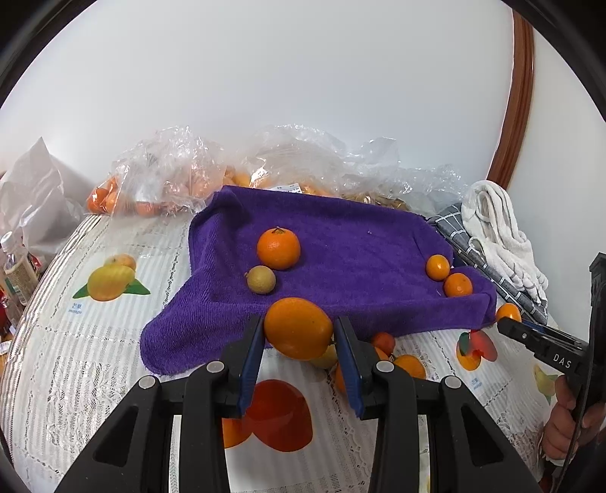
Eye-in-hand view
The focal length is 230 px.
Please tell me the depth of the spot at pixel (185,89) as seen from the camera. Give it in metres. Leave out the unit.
0.276
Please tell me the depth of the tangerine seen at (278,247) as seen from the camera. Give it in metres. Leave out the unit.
0.214
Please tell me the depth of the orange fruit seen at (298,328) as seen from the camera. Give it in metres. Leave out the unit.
0.108
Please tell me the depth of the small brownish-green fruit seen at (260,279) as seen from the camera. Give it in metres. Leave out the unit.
0.190
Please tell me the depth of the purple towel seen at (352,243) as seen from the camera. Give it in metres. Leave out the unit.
0.305
